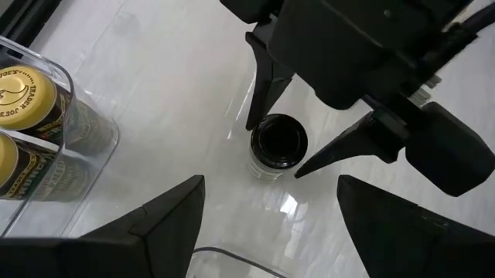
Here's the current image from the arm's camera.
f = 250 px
If a plate must go to the left of both the tan lid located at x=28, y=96 and the black-lidded jar located at x=279, y=137 in the image, which one must it go beside, the tan lid or the black-lidded jar located at x=279, y=137?
A. the tan lid B. the black-lidded jar
A.

If this picture were projected onto a screen, which side would the tan lid be on for the audience in front: left or right?
A. left B. right
A.

With the camera turned upside down around its lens axis, which side of the tan-lidded spice jar located at x=26, y=159 would the black-lidded jar located at x=279, y=137 be on, right or left?
A. right B. left
B.

A horizontal line sweeps down the photo from the top edge. Which of the tan lid or the tan-lidded spice jar located at x=26, y=159 does it touch first?
A. the tan lid B. the tan-lidded spice jar
A.

Treated as a south-up map, would the tan-lidded spice jar located at x=26, y=159 lie to the north of the tan lid?
A. yes B. no
A.

